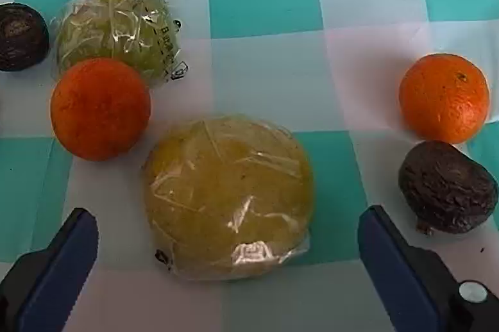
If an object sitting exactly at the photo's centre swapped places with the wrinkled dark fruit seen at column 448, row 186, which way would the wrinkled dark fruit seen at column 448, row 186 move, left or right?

left

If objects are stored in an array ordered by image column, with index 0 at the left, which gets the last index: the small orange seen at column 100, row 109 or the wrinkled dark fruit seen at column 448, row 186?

the wrinkled dark fruit

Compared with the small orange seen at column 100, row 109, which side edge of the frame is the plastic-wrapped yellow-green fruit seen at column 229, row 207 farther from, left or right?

left

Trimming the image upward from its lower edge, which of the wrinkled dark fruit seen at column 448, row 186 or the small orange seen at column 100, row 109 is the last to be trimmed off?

the small orange

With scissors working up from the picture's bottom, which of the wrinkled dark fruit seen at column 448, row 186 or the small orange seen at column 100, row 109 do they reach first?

the wrinkled dark fruit

